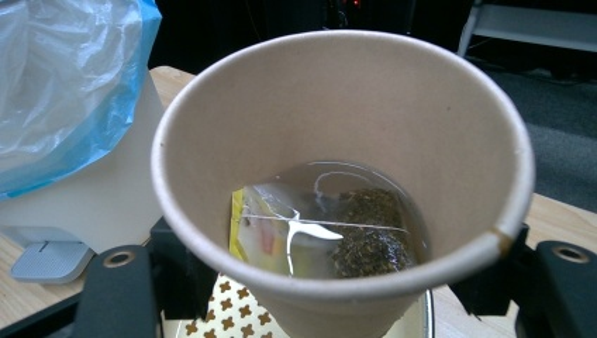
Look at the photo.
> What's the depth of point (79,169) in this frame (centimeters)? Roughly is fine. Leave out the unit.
23
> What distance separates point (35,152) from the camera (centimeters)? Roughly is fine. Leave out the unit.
21
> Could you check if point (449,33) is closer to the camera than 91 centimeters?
nope
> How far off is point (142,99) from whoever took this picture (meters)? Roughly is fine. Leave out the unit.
0.28
